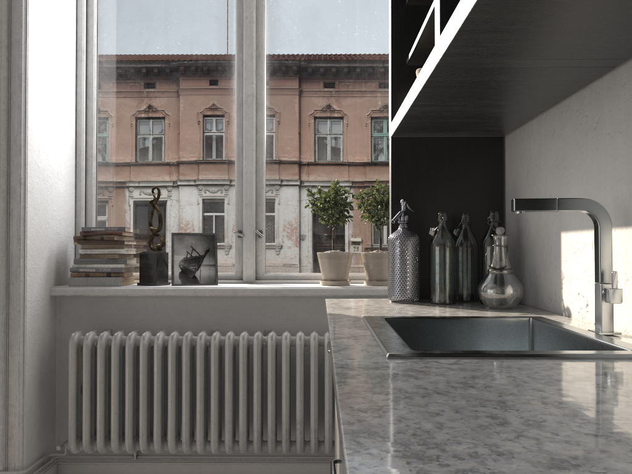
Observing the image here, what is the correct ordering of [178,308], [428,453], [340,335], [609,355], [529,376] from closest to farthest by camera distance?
[428,453]
[529,376]
[609,355]
[340,335]
[178,308]

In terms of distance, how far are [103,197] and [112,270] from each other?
480 mm

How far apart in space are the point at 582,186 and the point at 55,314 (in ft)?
7.60

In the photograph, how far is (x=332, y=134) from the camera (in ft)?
9.36

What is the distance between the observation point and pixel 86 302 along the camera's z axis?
2615mm

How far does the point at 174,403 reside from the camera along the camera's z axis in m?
2.43

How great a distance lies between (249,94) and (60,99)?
91cm

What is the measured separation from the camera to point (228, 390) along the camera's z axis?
2419 millimetres

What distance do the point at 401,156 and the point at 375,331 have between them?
3.16 ft

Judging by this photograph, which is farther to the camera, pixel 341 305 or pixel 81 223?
pixel 81 223

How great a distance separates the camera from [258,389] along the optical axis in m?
2.42

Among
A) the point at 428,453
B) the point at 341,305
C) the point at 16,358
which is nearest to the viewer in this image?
the point at 428,453

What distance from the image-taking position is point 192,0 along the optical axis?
9.41 feet

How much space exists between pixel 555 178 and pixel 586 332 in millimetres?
557

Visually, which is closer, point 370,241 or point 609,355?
point 609,355

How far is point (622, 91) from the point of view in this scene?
1.20m

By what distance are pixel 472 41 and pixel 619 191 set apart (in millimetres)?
487

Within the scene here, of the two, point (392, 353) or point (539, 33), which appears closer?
point (392, 353)

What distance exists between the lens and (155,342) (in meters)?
2.43

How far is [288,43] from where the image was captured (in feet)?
9.39

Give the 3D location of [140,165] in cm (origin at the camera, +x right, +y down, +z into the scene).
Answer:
(-92, -40, 286)

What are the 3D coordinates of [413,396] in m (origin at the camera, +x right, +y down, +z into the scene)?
(0.12, 0.19, 0.67)

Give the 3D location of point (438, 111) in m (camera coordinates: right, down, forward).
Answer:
(0.36, -0.38, 1.59)
